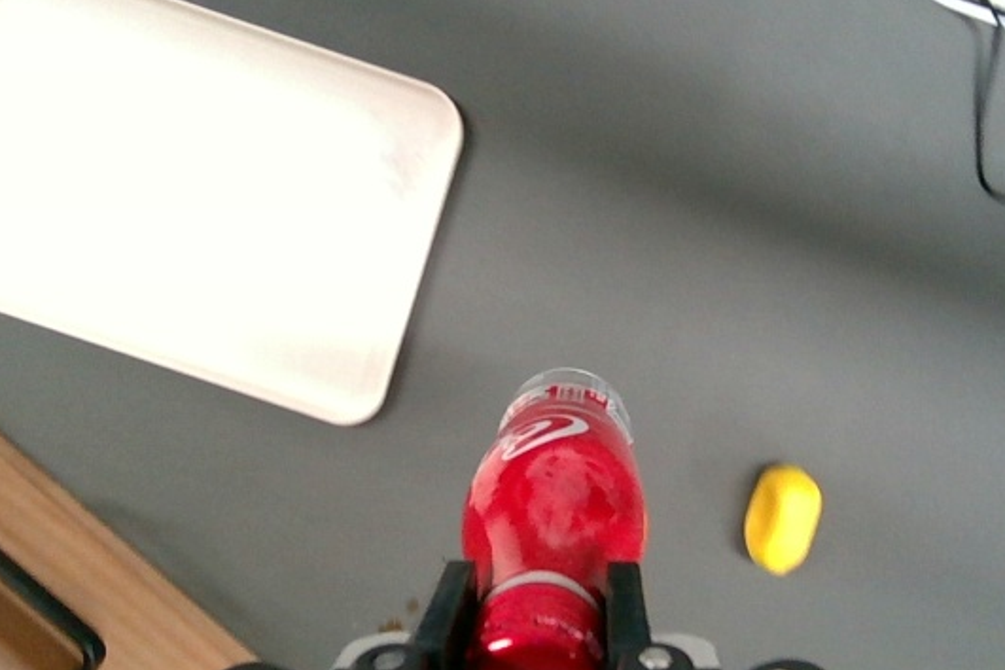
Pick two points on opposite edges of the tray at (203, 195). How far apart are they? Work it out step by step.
Actual size ~ 27.1 cm
Edge pixels: (117, 349), (228, 17)
Apparent size = sqrt((228 - 117)**2 + (349 - 17)**2) = 350 px
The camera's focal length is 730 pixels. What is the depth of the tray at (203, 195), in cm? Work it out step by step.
Depth = focal length * actual size / apparent size = 730 * 27.1 / 350 = 56.5 cm
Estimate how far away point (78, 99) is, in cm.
54.8
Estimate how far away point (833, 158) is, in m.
0.546
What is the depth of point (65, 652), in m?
0.473
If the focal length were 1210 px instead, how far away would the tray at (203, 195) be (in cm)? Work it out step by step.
Depth = focal length * actual size / apparent size = 1210 * 27.1 / 350 = 93.7 cm
